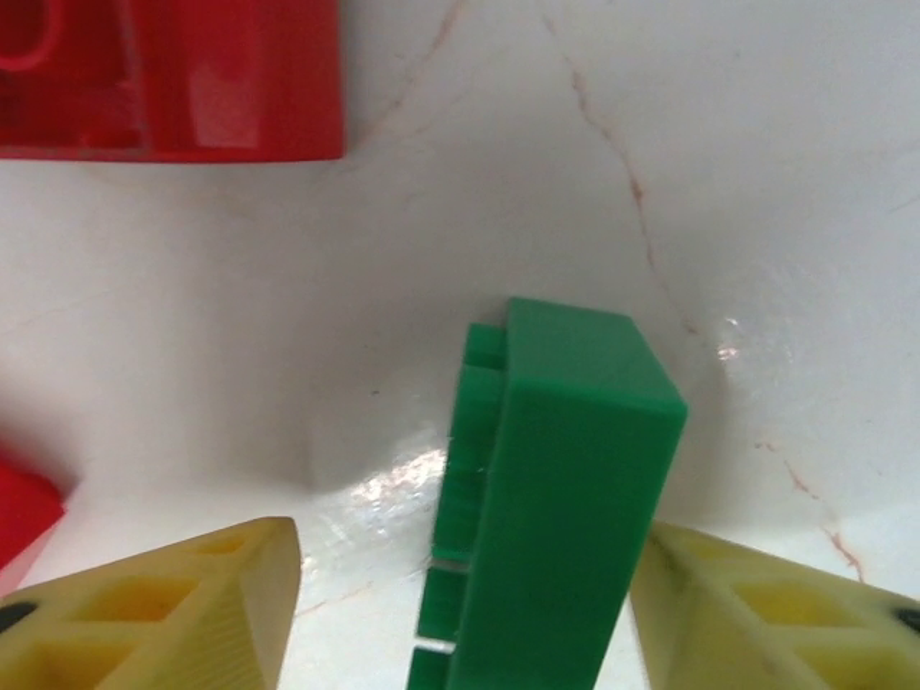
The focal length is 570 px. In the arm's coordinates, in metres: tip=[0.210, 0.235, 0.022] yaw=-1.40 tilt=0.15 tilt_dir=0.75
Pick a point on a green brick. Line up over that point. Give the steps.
Green brick: pixel (569, 416)
Spot straight below the gripper: (465, 547)
Offset right in the image ≈ 0.013 m
Offset up in the image ≈ 0.034 m
Image right, in the arm's axes = (cos(yaw), sin(yaw)) = (cos(-1.40), sin(-1.40)) = (0.170, -0.985)
Image up, in the arm's axes = (-sin(yaw), cos(yaw)) = (0.985, 0.170)
Move = offset right * image right + offset up * image up = 0.013 * (0.170, -0.985) + 0.034 * (0.985, 0.170) = (0.036, -0.007) m
Target = tip + move = (0.210, 0.235) + (0.036, -0.007) = (0.246, 0.228) m
Distance to move = sqrt(0.036^2 + (-0.007)^2) = 0.037 m
Already lined up (within 0.02 m)? 0.037 >= 0.02, so no
